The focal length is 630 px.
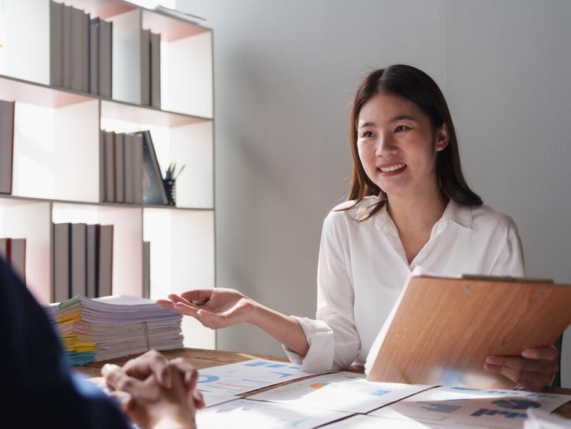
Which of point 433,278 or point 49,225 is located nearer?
point 433,278

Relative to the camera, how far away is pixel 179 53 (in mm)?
3475

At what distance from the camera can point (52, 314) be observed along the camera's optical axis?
1361mm

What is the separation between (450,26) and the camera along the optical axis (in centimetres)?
274

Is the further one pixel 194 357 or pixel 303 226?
pixel 303 226

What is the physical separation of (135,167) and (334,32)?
1.17 metres

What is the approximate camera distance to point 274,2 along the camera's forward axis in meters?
3.33

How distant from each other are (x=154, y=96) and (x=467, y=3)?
1.53 m

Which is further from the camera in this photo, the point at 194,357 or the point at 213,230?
the point at 213,230

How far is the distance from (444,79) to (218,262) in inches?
62.2

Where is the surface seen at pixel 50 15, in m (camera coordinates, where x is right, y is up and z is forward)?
(-0.98, 0.83, 2.64)

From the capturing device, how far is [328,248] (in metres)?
1.84

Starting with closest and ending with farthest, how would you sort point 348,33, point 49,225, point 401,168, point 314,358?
point 314,358, point 401,168, point 49,225, point 348,33

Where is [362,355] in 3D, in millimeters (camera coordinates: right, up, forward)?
(199, -365, 1633)

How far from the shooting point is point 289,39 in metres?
3.28

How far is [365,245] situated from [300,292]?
141 cm

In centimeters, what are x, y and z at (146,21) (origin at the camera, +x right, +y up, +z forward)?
(-70, 98, 318)

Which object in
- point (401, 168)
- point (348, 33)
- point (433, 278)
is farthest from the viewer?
point (348, 33)

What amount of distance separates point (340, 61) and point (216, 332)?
1535 mm

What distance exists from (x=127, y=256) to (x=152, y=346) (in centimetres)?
155

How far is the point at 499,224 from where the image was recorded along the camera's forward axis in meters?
1.71

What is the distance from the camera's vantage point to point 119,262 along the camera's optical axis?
308cm

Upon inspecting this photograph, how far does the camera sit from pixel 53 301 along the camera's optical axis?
103 inches
